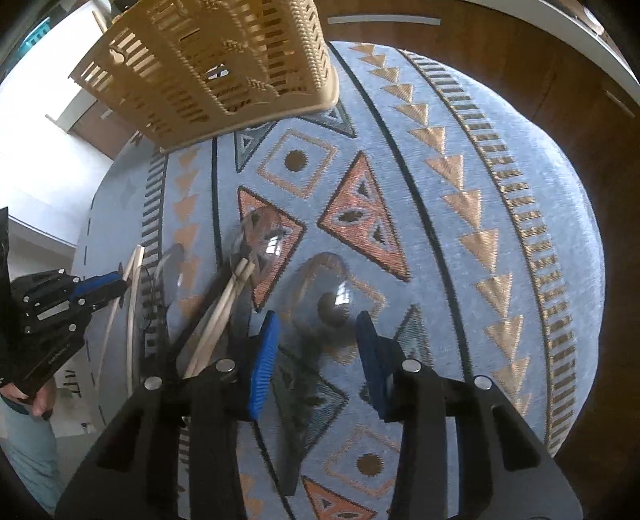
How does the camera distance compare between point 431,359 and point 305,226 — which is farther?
point 305,226

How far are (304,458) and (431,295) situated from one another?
12.6 centimetres

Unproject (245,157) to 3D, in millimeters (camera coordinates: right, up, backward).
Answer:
(-57, 79, -171)

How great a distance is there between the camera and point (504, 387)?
100 mm

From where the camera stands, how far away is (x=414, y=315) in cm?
12.4

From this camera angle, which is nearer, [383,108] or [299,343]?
[299,343]

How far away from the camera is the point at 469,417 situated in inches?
2.23

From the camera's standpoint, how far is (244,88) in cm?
13.9

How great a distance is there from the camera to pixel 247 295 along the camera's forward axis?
14.6cm

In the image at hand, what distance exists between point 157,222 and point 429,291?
0.710 ft

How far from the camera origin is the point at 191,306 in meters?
0.154

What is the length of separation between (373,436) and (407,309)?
0.254 feet

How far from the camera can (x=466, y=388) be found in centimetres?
6.7

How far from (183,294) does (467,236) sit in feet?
0.631

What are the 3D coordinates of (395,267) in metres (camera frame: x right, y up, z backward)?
(0.042, -0.004, -0.131)

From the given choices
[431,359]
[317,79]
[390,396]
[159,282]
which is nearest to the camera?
[390,396]

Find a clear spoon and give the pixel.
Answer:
(264, 243)

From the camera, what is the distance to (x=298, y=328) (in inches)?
5.34
